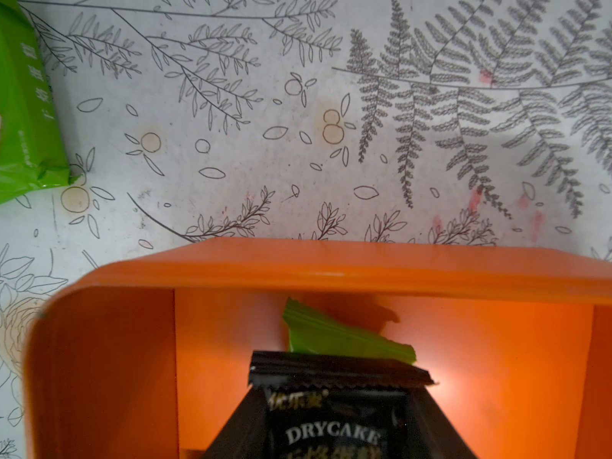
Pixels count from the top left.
Question: Checking: how far is the surface at (35, 417) from my camera right now?
Options: 121 mm | 67 mm
Answer: 67 mm

Question: Which sits in front relative to the camera, the black packet near (337, 418) or the surface at (97, 112)?
Options: the black packet near (337, 418) | the surface at (97, 112)
Answer: the black packet near (337, 418)

Question: what's the real distance the black packet near (337, 418) to the surface at (597, 238)
Options: 203 mm | 131 mm | 84 mm | 316 mm
Answer: 131 mm

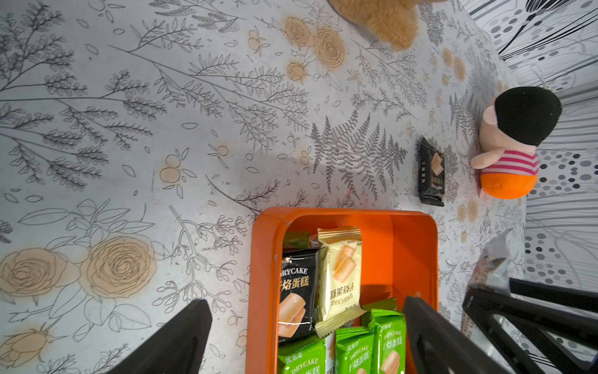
Question: Checking: how far is the striped plush doll near (511, 145) from my camera right now?
Options: 644 mm | 359 mm
Answer: 359 mm

Question: Which sits in front relative to the camera, the surface at (370, 219) or the surface at (62, 314)?
Options: the surface at (62, 314) | the surface at (370, 219)
Answer: the surface at (62, 314)

Question: what's the real distance the striped plush doll near (511, 145) to the surface at (493, 147)
Options: 25 mm | 51 mm
Answer: 25 mm

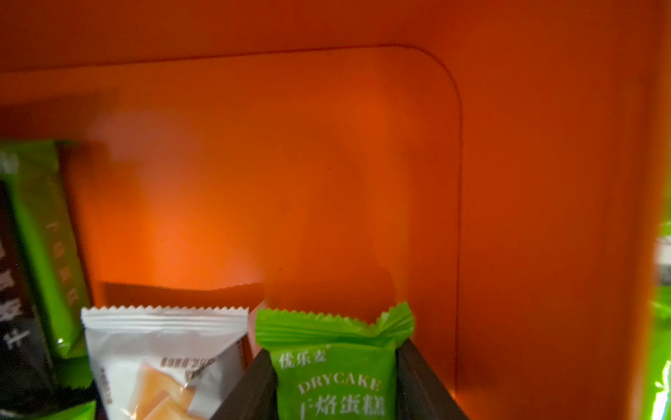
Question: Checking: how far is the green cookie packet near (331, 386) from my camera right now?
Options: 71 mm | 38 mm
Answer: 71 mm

Question: what's the real distance the green cookie packet near (331, 386) to the surface at (72, 78)
Options: 383 mm | 124 mm | 218 mm | 70 mm
Answer: 124 mm

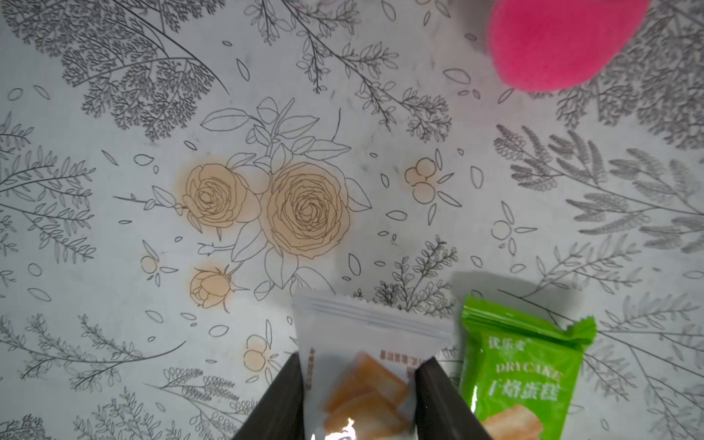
Question: Checking: how far is the white cookie packet near (366, 342) from my camera right now?
Options: 145 mm | 44 mm | 264 mm | 80 mm
Answer: 80 mm

Question: what's the real distance the surface at (321, 145) to the surface at (154, 183)
Options: 144 mm | 42 mm | 267 mm | 78 mm
Answer: 78 mm

